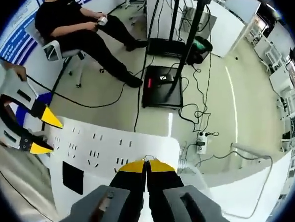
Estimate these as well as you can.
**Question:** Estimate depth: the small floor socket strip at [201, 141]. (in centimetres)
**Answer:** About 80.3 cm

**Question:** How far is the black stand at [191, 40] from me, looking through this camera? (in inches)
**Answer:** About 17.2 in

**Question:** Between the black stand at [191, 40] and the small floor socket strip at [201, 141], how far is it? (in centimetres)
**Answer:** About 77.7 cm

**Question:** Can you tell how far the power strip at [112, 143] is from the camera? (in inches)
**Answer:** About 5.1 in

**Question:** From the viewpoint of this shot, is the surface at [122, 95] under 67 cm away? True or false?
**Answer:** False

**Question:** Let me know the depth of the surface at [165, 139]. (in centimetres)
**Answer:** About 13.4 cm

